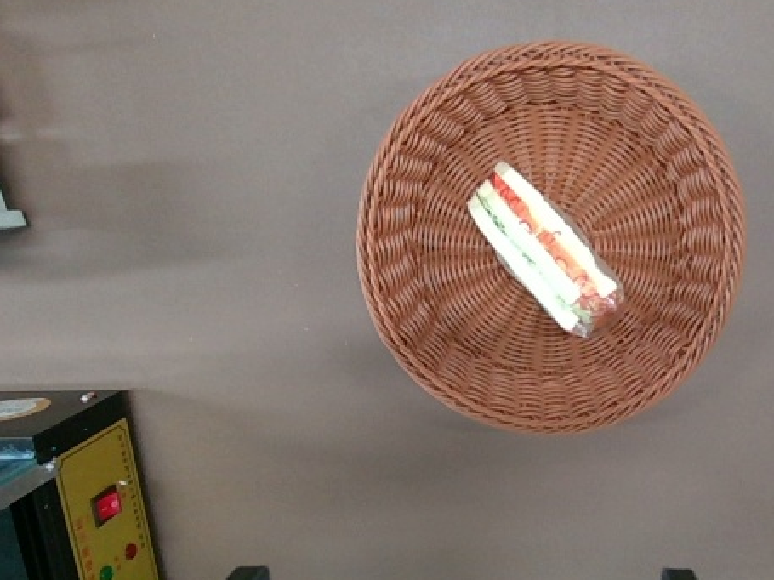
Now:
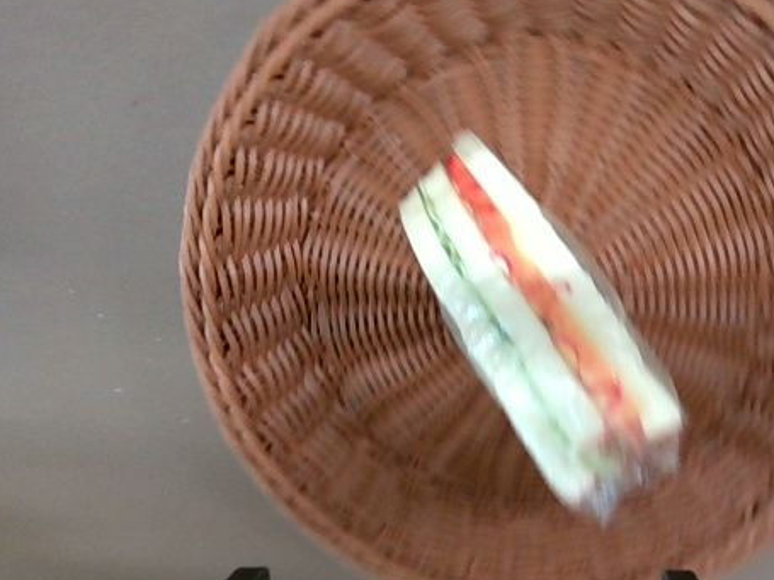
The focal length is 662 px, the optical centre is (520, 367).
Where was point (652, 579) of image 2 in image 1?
[627, 403]
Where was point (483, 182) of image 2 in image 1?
[511, 186]
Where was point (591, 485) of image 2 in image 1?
[578, 322]
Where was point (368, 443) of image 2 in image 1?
[456, 344]
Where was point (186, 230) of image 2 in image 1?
[359, 226]
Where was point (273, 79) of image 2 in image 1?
[402, 144]
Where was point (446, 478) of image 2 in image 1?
[503, 361]
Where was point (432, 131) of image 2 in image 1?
[481, 162]
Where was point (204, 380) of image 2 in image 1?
[370, 306]
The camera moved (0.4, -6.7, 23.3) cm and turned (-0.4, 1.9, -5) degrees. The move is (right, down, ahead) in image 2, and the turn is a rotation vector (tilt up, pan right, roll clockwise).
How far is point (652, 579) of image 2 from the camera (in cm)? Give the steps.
In image 1: (627, 403)
Lens distortion: small
Corrected for the turn = (627, 403) rotated by (0.4, -1.9, 5) degrees = (601, 406)
Parallax in y = 406 - 579 = -173 px
Pixels from centre = 406 - 367 = 39 px
Depth = (focal length × move down - pixels from centre × move ahead) / parallax = (662 × (-6.7) - 39 × 23.3) / (-173) = (-4435.4 - 908.7) / (-173) = -5344.1 / (-173) = 30.9 cm
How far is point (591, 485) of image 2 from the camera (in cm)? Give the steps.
In image 1: (578, 322)
Lens distortion: small
Corrected for the turn = (578, 322) rotated by (0.4, -1.9, 5) degrees = (560, 322)
Parallax in y = 322 - 485 = -163 px
Pixels from centre = 322 - 367 = -45 px
Depth = (focal length × move down - pixels from centre × move ahead) / parallax = (662 × (-6.7) - (-45) × 23.3) / (-163) = (-4435.4 - (-1048.5)) / (-163) = -3386.9 / (-163) = 20.8 cm
